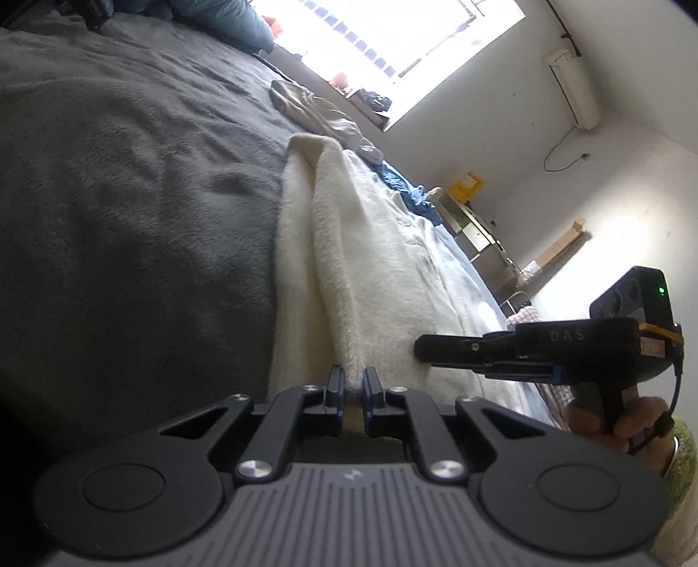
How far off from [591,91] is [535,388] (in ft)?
9.68

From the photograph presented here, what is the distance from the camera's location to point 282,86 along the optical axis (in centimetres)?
68.7

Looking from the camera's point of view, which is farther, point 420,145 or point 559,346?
point 420,145

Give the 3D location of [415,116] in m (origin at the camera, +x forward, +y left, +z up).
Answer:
(2.121, -0.478, 1.373)

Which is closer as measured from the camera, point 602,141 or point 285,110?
point 285,110

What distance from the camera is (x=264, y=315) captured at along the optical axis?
0.553ft

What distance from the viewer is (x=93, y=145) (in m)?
0.13

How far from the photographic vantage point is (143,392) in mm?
106

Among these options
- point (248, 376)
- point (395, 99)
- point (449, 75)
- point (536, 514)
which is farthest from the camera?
point (395, 99)

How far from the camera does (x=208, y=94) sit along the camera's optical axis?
0.34 meters

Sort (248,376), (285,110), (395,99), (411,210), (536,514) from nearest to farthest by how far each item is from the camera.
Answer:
(536,514)
(248,376)
(285,110)
(411,210)
(395,99)

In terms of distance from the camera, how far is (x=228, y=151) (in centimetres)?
25.5

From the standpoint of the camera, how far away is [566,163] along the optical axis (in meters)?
2.23

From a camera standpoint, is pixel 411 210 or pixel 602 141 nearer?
pixel 411 210

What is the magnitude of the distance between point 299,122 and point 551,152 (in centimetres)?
281.9

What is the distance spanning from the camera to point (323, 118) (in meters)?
0.73

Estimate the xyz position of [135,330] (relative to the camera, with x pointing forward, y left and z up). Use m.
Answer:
(0.113, 0.090, -0.013)

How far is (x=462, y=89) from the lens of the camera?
2001 millimetres

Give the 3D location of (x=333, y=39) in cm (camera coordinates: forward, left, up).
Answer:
(219.3, 16.1, 232.0)

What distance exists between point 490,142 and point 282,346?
277.9 cm

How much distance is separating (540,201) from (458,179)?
2.449ft

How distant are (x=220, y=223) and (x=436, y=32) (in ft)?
10.60

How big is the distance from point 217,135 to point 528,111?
288.1 cm
